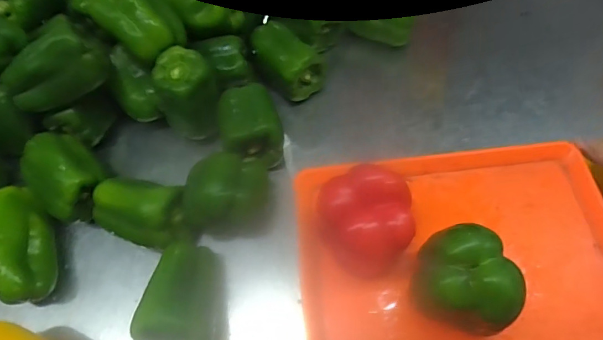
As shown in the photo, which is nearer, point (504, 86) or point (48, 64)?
point (48, 64)

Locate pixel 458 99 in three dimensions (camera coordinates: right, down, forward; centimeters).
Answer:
(23.0, -10.3, 59.8)

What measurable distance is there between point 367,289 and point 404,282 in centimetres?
3.3

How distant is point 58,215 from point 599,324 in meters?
0.563

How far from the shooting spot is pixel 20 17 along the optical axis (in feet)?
1.705

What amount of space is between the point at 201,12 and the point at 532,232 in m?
0.468

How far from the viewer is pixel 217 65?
1.834 feet

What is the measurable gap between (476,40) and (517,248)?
15.08 inches

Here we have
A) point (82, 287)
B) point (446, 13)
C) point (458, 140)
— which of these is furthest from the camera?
point (446, 13)

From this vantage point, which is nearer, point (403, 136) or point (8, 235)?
point (8, 235)

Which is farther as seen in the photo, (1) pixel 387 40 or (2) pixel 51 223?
(1) pixel 387 40

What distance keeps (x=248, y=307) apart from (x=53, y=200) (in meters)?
0.267

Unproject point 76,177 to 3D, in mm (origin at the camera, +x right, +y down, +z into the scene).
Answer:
(-266, 9, 484)

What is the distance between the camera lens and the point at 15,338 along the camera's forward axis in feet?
1.293

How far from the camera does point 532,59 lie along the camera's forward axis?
0.612m

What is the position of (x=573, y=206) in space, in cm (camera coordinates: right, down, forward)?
(26.0, 3.5, 39.1)

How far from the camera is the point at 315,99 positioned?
0.615m

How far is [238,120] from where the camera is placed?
503 millimetres

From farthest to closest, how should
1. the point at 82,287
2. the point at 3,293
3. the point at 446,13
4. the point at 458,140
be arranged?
the point at 446,13
the point at 458,140
the point at 82,287
the point at 3,293

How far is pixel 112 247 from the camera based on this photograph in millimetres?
516

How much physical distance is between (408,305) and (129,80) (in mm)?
446

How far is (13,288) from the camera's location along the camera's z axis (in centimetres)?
45.4

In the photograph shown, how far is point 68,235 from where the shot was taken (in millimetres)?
535
